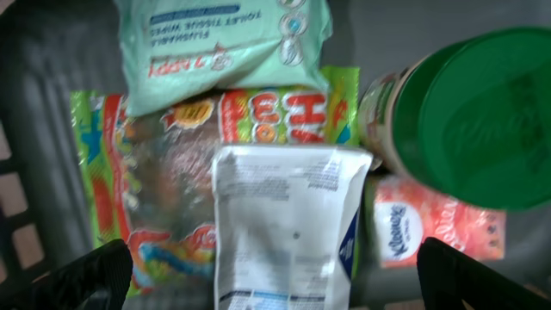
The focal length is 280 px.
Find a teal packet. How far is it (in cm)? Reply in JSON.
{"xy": [201, 46], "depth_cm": 14.3}
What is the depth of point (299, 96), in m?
0.157
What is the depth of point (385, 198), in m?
0.165
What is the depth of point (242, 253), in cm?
15.5
